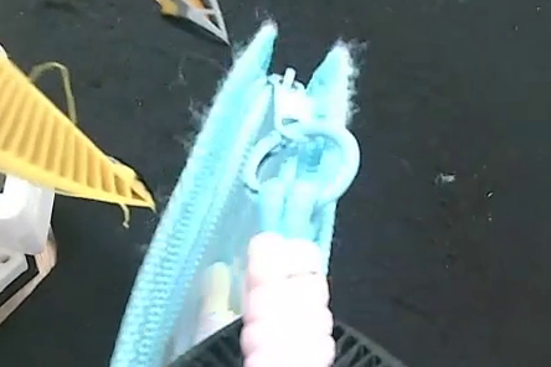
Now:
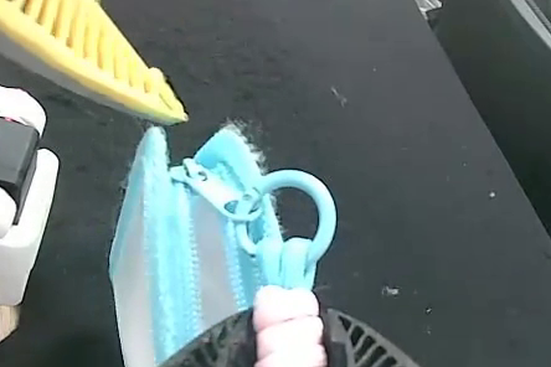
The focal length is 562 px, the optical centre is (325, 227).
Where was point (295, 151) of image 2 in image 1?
[331, 25]
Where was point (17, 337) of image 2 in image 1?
[59, 272]
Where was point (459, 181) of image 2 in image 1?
[532, 32]
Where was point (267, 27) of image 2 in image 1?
out of view
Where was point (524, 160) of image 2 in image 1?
out of view
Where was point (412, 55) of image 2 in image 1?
out of view
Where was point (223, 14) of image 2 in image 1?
out of view
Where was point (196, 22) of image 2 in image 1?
out of view
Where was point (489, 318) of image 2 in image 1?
out of view
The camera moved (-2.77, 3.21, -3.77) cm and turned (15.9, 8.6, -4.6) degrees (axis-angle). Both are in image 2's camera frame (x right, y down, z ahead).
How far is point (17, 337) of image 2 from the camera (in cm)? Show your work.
Match in image 1: (59, 272)
Lens distortion: small
With the camera's turn undone = (59, 272) rotated by (-15.9, -8.6, 4.6) degrees = (-85, 420)
Disparity in x = -85 - 17 = -102 px
Pixels from centre = -85 - 325 = -410 px
Depth = (focal length * move right - pixels from centre * move ahead) / disparity = (562 * (-2.77) - (-410) * (-3.77)) / (-102) = (-1556.74 - 1545.7) / (-102) = -3102.44 / (-102) = 30.4 cm
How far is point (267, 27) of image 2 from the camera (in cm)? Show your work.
Match in image 1: out of view, so can't triangulate
Depth by eye ~ 52.5 cm
